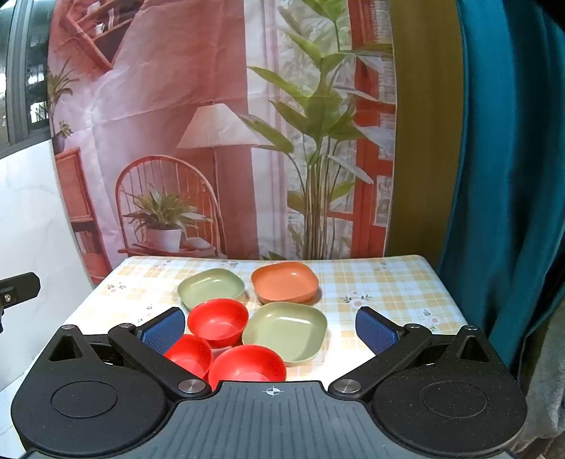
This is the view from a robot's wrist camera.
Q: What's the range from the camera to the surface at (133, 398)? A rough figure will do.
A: approx. 2 in
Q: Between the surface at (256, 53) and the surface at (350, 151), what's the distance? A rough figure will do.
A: approx. 14 in
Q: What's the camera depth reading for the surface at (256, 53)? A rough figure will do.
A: approx. 22 in
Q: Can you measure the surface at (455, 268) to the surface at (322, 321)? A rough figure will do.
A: approx. 15 in
